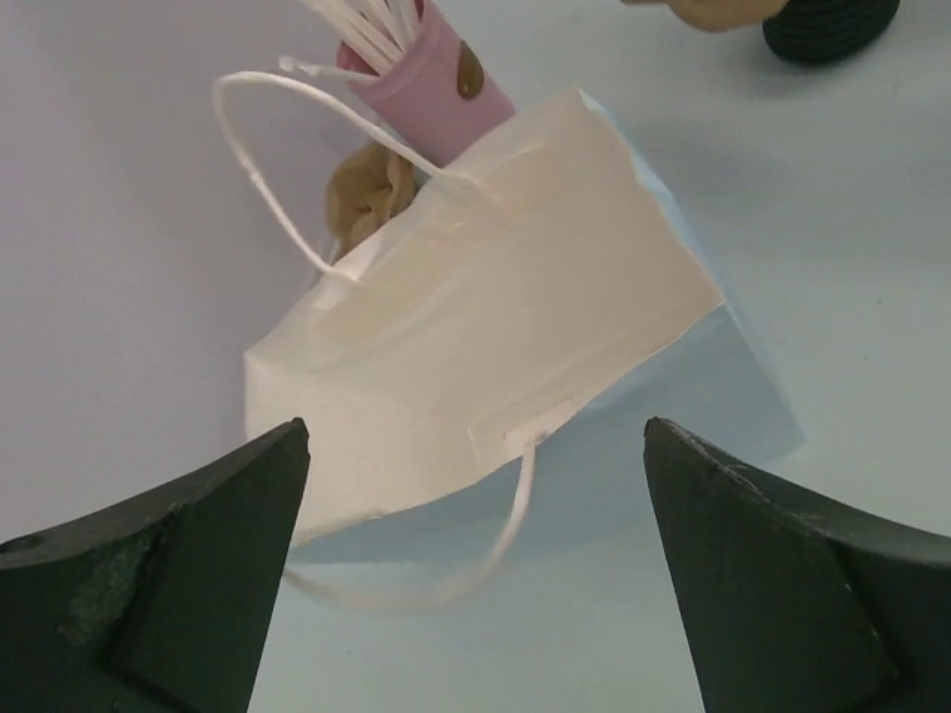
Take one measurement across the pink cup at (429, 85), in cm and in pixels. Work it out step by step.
True size ≈ 10.1 cm
Endpoints: (386, 120), (472, 52)
Apparent size = √((472 − 386)² + (120 − 52)²) = 110 px
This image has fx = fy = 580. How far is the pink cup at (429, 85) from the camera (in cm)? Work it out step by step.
Depth = focal length × true size / apparent size = 580 × 10.1 / 110 = 53.3 cm
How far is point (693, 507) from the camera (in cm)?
11.5
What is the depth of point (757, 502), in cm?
8.9
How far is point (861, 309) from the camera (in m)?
0.389
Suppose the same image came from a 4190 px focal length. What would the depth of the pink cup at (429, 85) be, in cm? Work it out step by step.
Depth = focal length × true size / apparent size = 4190 × 10.1 / 110 = 384.7 cm
